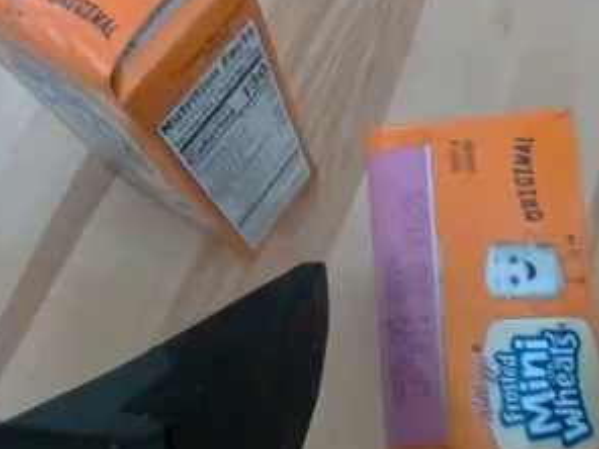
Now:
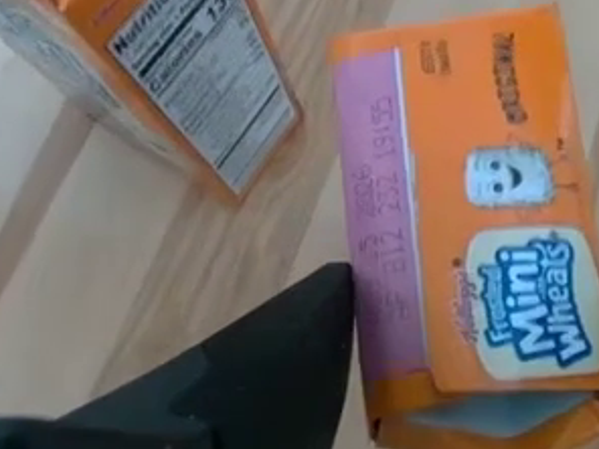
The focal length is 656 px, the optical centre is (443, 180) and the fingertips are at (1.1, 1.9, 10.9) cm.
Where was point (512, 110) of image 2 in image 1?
[530, 208]
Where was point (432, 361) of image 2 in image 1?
[451, 437]
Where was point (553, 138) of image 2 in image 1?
[565, 235]
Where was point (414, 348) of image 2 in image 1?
[435, 423]
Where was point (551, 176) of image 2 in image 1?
[562, 271]
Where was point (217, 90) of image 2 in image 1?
[244, 158]
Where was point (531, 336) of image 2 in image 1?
[539, 418]
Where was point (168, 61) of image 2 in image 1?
[206, 137]
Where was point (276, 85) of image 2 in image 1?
[295, 149]
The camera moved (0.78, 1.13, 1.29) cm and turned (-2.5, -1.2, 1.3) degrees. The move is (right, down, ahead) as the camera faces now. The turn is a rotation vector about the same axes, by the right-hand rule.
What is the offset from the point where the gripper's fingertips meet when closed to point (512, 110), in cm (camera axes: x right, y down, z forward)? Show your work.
Match in image 1: (530, 208)
Lens distortion: small
Corrected for the turn = (530, 208) rotated by (2.5, 1.2, -1.3) degrees = (544, 177)
Shift in y = 177 - 110 = 67 px
Pixels from centre = 177 - 180 = -3 px
Depth = (focal length × move down - pixels from centre × move ahead) / shift = (656 × 1.13 - (-3) × 1.29) / 67 = (741.28 - (-3.87)) / 67 = 745.15 / 67 = 11.1 cm
Right of the camera = (x - centre x) × depth / focal length = (512 - 443) × 11.1 / 656 = 1.2 cm
Down from the camera = (y - centre y) × depth / focal length = (110 - 180) × 11.1 / 656 = -1.2 cm
Offset = (right, down, depth) - fingertips = (1.2, -1.2, 11.1) - (1.1, 1.9, 10.9) = (0.1, -3.1, 0.2) cm
Is that point where the fingertips would close? no
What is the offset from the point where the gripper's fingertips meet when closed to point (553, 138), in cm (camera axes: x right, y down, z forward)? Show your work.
Match in image 1: (565, 235)
Lens distortion: small
Corrected for the turn = (565, 235) rotated by (2.5, 1.2, -1.3) degrees = (580, 203)
Shift in y = 203 - 138 = 65 px
Pixels from centre = 203 - 180 = 23 px
Depth = (focal length × move down - pixels from centre × move ahead) / shift = (656 × 1.13 - 23 × 1.29) / 65 = (741.28 - 29.67) / 65 = 711.61 / 65 = 10.9 cm
Right of the camera = (x - centre x) × depth / focal length = (553 - 443) × 10.9 / 656 = 1.8 cm
Down from the camera = (y - centre y) × depth / focal length = (138 - 180) × 10.9 / 656 = -0.7 cm
Offset = (right, down, depth) - fingertips = (1.8, -0.7, 10.9) - (1.1, 1.9, 10.9) = (0.7, -2.6, 0.0) cm
Is that point where the fingertips would close? no
